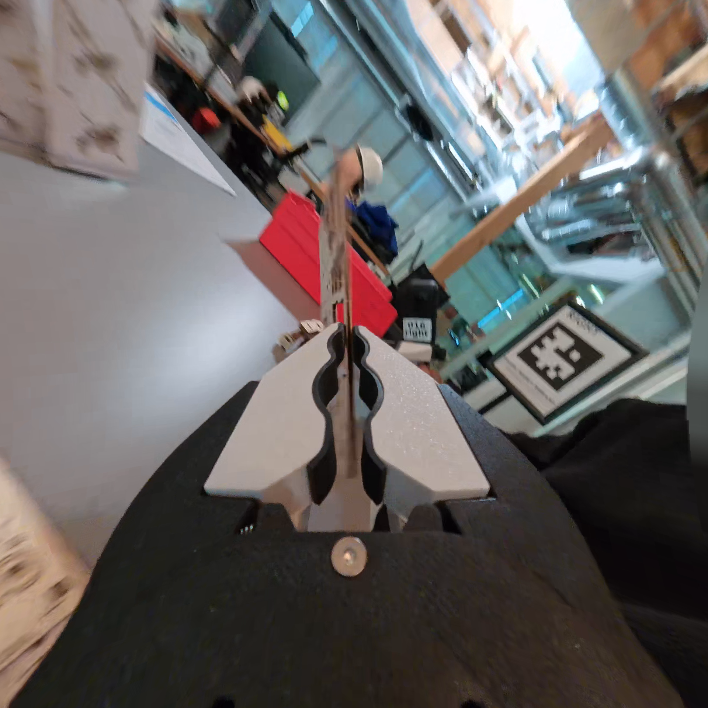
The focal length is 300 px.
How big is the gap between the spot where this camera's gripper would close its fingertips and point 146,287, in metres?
0.185

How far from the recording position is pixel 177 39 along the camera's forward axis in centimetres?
215.8

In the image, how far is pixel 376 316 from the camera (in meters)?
0.557

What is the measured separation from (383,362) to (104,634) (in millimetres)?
86

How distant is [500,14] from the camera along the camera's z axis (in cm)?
307.1

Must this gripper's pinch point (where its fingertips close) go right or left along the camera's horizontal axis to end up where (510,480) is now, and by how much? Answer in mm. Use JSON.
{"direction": "right", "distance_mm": 35}

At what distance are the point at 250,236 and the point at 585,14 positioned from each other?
2.800 m

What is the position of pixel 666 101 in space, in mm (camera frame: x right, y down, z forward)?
(2281, -1845, 2168)

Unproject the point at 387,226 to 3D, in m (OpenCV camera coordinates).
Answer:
(0.199, -0.752, 1.749)

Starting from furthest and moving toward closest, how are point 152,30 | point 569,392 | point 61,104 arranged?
point 569,392, point 152,30, point 61,104

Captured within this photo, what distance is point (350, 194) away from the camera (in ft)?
6.146

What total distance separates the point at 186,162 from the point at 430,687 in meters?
0.664

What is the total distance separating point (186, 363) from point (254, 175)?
4.172 metres

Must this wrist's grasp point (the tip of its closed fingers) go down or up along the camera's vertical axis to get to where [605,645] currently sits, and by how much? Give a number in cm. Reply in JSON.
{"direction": "down", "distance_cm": 5.7}

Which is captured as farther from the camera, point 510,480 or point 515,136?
point 515,136

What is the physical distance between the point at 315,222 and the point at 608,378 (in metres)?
0.837

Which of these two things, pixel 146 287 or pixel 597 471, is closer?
pixel 146 287

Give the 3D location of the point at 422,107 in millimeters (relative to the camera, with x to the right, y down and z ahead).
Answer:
(1094, -3943, 4752)

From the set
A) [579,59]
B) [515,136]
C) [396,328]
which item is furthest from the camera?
[515,136]

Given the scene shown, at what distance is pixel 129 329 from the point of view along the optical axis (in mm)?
195

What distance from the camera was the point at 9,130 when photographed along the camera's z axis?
0.209m

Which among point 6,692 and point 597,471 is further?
point 597,471

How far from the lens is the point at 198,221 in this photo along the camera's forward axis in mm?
390

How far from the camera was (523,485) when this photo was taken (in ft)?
0.214

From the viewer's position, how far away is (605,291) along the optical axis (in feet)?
11.255

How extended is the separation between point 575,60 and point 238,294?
2.990 meters

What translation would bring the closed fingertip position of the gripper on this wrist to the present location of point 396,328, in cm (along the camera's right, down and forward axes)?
(10.6, -5.0, 59.6)
